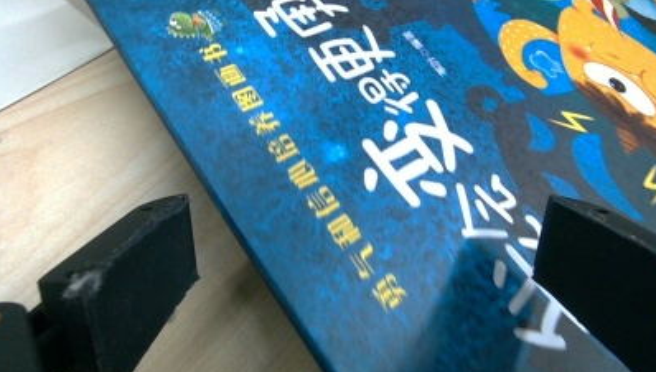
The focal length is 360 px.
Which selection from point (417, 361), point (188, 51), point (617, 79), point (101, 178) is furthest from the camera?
point (617, 79)

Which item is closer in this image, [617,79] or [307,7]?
[307,7]

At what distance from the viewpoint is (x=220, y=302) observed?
117mm

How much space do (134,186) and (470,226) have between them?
11.0 centimetres

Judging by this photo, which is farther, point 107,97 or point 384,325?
point 107,97

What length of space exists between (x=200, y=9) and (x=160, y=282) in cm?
8.7

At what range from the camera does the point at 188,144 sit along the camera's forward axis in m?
0.090

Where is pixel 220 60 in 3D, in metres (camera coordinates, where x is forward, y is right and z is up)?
(0.104, -0.031, 0.037)

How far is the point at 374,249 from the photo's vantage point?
0.087m

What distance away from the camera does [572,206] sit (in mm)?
79

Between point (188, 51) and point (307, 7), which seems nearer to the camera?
point (188, 51)

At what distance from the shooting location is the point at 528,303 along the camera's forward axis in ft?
0.293

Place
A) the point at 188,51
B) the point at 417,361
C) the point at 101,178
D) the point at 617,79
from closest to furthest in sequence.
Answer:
the point at 417,361 < the point at 188,51 < the point at 101,178 < the point at 617,79

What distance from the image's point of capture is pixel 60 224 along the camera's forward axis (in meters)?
0.114

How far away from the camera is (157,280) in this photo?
7.0cm

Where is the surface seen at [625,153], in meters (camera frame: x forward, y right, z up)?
(0.133, 0.113, 0.012)

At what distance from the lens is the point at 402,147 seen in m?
0.103

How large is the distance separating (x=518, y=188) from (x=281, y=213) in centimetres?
7.1

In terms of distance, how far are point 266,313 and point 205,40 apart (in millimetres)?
88

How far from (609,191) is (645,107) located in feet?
0.241

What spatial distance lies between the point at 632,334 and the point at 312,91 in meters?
0.093

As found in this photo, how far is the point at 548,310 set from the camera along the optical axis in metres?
0.090

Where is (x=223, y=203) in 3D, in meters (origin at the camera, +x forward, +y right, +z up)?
(0.085, -0.025, -0.004)
